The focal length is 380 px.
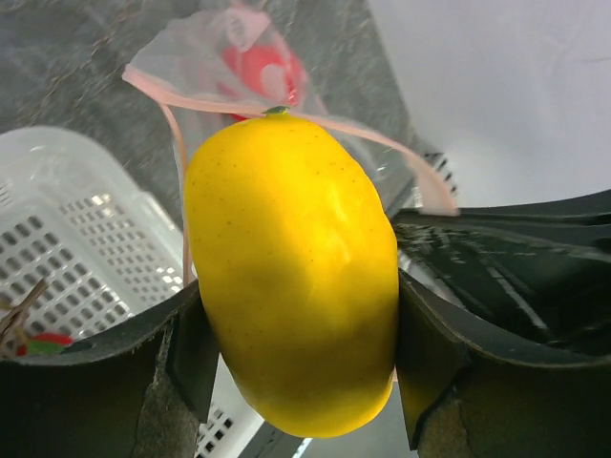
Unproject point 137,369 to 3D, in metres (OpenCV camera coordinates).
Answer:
(-0.033, 0.027, 0.071)

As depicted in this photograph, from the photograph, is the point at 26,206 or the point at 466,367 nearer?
the point at 466,367

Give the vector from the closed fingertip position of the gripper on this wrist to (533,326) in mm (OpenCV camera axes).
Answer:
(99, 24, 13)

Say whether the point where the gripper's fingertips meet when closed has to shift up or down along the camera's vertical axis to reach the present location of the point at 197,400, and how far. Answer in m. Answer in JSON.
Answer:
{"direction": "down", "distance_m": 0.030}

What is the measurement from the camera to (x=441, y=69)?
541 mm

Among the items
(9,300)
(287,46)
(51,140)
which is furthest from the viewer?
(287,46)

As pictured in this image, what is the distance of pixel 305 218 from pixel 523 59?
0.514 m

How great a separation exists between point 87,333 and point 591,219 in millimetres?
344

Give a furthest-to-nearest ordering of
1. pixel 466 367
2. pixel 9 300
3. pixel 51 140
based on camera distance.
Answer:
pixel 9 300 → pixel 51 140 → pixel 466 367

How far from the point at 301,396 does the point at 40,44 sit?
0.317m

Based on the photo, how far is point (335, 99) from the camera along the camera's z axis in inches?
18.63

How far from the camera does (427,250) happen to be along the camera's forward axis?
0.558 feet

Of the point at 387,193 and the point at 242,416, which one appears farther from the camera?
the point at 387,193

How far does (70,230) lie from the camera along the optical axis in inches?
11.23

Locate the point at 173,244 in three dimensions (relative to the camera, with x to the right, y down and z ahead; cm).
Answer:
(-9.0, 0.9, 24.5)

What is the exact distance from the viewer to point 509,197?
626 mm

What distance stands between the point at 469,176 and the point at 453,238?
0.540 metres

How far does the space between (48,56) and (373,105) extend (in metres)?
0.378

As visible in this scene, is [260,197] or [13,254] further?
[13,254]

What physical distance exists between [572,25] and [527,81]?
0.077 m

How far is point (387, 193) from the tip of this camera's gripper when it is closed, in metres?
0.429

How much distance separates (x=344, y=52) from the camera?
475 mm

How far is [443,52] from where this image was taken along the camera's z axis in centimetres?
52.5

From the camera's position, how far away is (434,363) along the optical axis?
91 millimetres

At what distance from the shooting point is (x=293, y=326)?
0.095 meters

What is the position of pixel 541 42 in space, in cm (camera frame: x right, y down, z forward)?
(27.9, -22.8, 44.7)

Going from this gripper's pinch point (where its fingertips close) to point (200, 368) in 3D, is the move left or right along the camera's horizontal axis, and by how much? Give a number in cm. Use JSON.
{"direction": "left", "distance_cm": 3.1}
